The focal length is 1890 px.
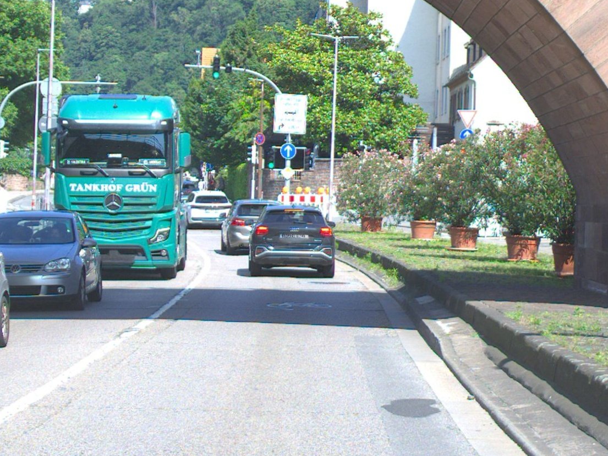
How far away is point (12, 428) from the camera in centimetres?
1286

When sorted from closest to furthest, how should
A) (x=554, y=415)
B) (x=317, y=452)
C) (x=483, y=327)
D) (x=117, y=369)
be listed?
(x=317, y=452) < (x=554, y=415) < (x=117, y=369) < (x=483, y=327)

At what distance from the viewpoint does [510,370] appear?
1752 centimetres

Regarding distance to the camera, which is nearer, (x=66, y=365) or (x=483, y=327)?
(x=66, y=365)

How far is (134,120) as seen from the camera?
37.6 m

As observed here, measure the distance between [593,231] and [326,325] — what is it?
5.16 meters

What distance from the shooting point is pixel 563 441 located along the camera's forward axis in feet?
40.3

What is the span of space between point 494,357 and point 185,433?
21.7 ft

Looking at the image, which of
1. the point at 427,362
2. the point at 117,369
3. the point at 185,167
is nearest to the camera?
the point at 117,369

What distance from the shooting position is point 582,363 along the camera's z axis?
555 inches

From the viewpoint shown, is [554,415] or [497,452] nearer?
[497,452]

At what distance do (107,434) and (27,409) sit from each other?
59.8 inches

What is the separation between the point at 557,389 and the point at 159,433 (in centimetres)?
358

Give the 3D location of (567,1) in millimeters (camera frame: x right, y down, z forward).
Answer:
(2879, -2464, 20657)

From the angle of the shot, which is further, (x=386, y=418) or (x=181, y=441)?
(x=386, y=418)

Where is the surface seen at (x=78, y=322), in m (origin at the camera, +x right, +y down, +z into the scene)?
(-2.94, 1.22, 24.52)

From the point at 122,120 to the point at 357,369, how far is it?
66.6ft

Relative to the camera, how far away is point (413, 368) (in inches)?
724

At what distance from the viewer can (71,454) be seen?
11.5 metres

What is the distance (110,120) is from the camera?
37581mm

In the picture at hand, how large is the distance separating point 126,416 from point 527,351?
495cm

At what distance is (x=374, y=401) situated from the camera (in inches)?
604

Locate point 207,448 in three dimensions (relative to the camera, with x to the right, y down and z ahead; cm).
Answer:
(-62, 140, 1204)
